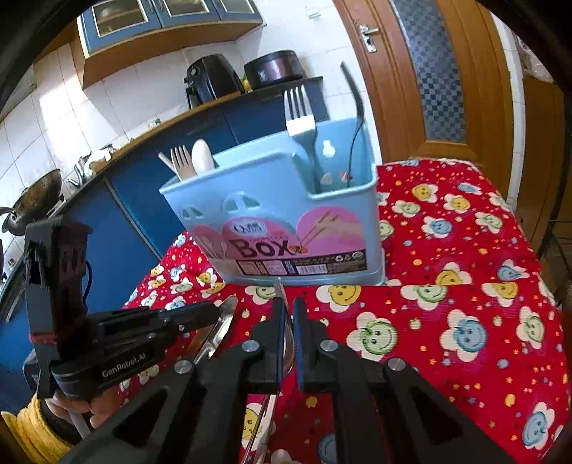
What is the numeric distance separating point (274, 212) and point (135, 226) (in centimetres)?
57.6

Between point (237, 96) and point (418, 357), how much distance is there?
89.3cm

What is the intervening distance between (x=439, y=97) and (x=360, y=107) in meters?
1.17

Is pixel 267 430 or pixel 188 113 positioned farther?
pixel 188 113

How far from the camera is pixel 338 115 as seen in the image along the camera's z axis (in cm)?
117.2

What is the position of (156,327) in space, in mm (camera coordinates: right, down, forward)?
(-96, 59, 133)

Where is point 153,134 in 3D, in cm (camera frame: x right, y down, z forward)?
(-38.2, -32.6, 48.0)

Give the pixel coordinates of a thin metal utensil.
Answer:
(281, 287)

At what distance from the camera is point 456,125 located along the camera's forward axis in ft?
2.52

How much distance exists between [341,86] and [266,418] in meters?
1.44

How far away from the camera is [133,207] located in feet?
1.68

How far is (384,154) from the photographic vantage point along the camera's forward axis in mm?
1163

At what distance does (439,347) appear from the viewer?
116 mm

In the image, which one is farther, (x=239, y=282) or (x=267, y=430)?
(x=239, y=282)

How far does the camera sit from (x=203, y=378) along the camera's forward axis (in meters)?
0.06

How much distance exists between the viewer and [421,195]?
10.02 inches

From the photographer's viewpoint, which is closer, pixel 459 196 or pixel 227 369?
pixel 227 369

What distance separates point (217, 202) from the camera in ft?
0.54
